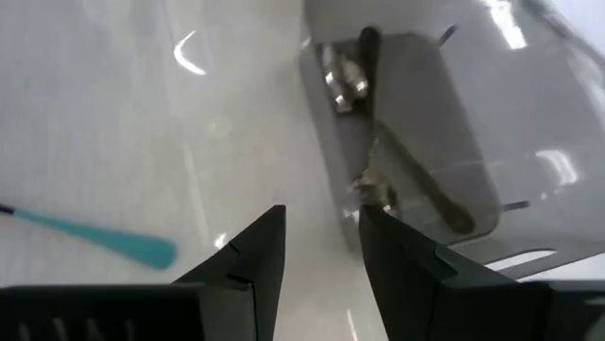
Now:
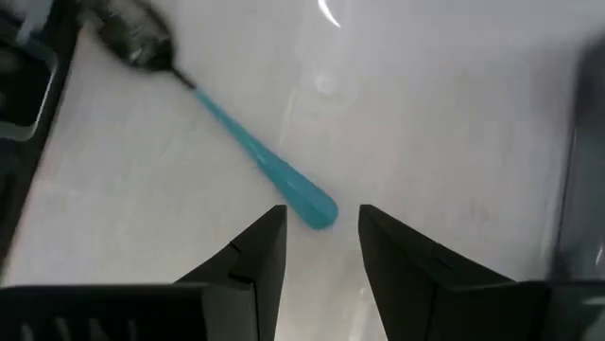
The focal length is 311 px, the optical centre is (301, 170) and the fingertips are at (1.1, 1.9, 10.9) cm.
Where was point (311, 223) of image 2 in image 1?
[156, 267]
